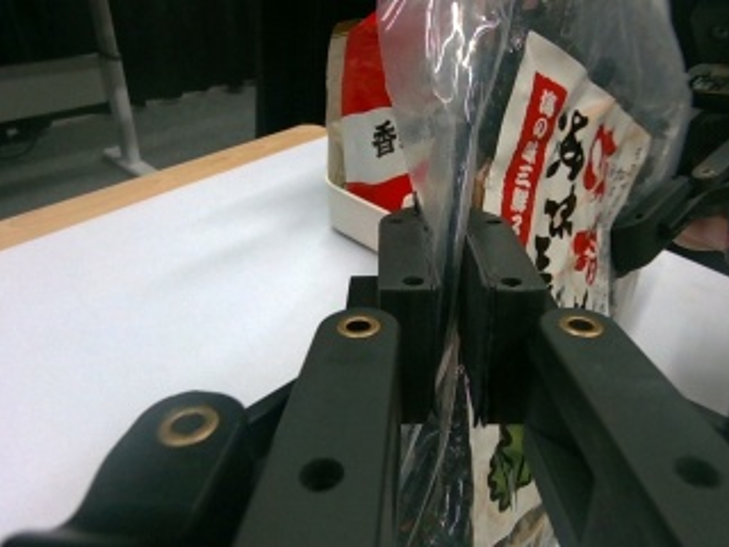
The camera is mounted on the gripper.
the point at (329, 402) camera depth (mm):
61
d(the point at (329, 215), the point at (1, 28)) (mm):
1855
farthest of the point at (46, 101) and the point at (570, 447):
point at (46, 101)
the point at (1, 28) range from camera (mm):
1724
